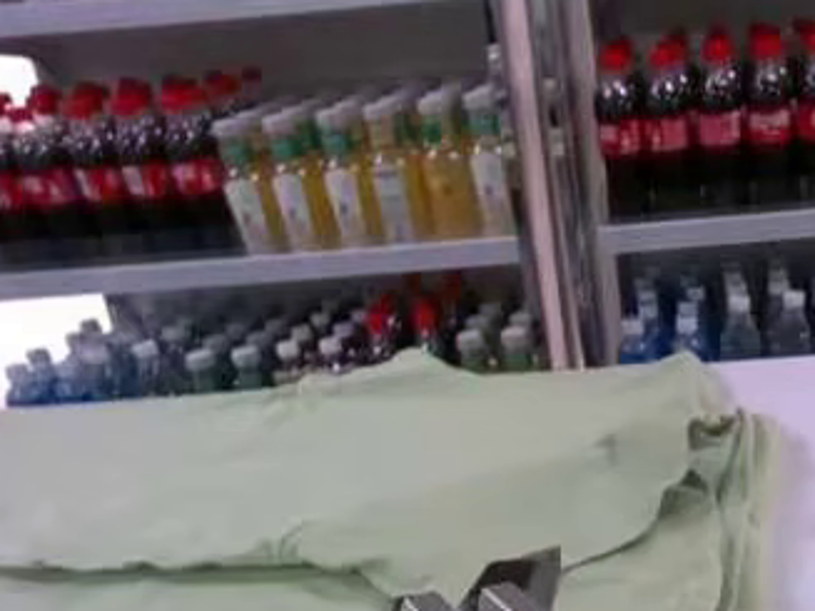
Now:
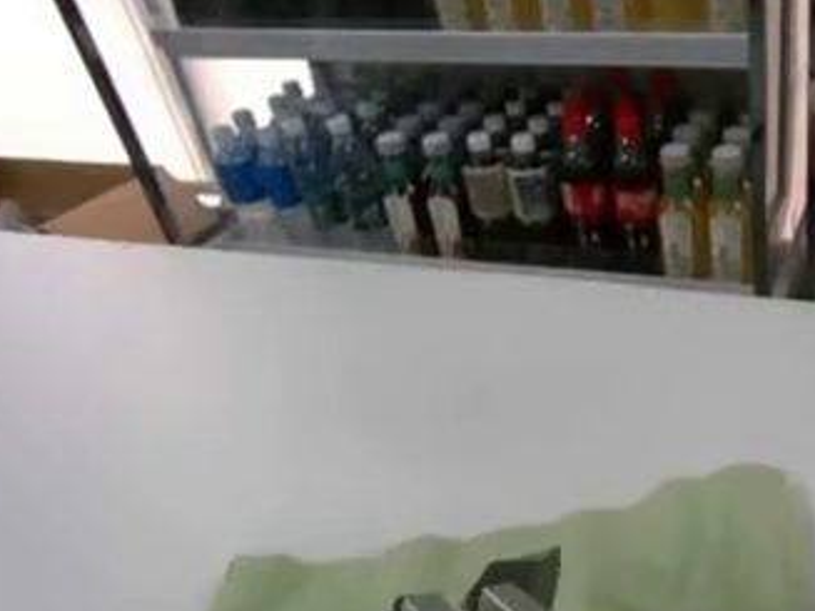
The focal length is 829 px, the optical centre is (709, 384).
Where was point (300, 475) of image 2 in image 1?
[202, 507]
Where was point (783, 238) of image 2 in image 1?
hidden
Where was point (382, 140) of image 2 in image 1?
[191, 358]
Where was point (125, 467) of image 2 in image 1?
[63, 526]
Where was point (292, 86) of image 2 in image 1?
[91, 324]
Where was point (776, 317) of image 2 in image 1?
[526, 384]
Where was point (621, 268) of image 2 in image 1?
hidden
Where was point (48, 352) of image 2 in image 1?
out of view
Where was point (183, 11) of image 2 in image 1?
out of view
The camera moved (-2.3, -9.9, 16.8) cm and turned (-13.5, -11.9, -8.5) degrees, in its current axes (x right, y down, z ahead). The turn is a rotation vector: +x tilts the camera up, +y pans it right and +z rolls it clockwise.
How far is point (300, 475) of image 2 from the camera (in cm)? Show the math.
In image 1: (202, 507)
Lens distortion: small
With the camera's turn undone = (202, 507) rotated by (13.5, 11.9, 8.5) degrees = (416, 251)
Parallax in y = 251 − 475 = -224 px
Pixels from centre = 251 − 384 = -133 px
Depth = (focal length × move down − pixels from centre × move ahead) ÷ parallax = (829 × (-9.9) − (-133) × 16.8) ÷ (-224) = (-8207.1 − (-2234.4)) ÷ (-224) = -5972.7 ÷ (-224) = 26.7 cm
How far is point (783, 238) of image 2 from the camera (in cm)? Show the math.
In image 1: hidden, so can't triangulate
Estimated depth ≈ 102.6 cm
